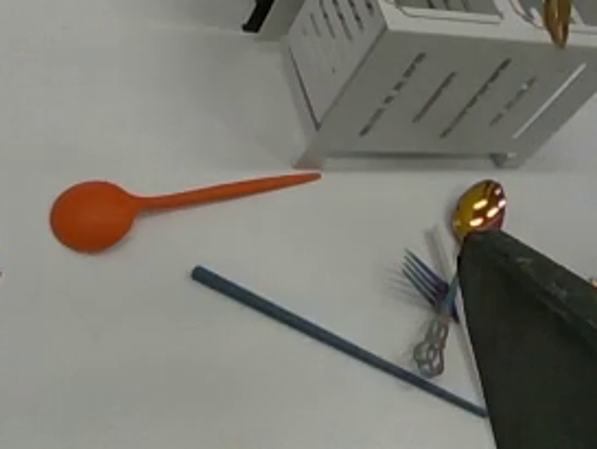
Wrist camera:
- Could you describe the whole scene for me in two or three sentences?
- An orange spoon with a round bowl lies on the left of a white surface, with a dark blue stick running diagonally below it. On the right, a shiny gold-bowled spoon and a fork with bluish tines lie close together, partly hidden by a dark gripper finger. A white holder with slotted sides stands at the top.
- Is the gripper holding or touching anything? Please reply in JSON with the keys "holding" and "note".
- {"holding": null, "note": "No clear grasp is visible; the dark finger overlaps the shiny spoon and fork in view, but contact can't be confirmed."}
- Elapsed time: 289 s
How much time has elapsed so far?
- 289 s
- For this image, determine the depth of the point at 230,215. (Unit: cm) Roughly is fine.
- ~50 cm
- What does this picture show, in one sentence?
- A dark gripper finger reaches over a white surface with an orange spoon, a dark blue stick, a shiny fork and spoon, and a white slotted holder.
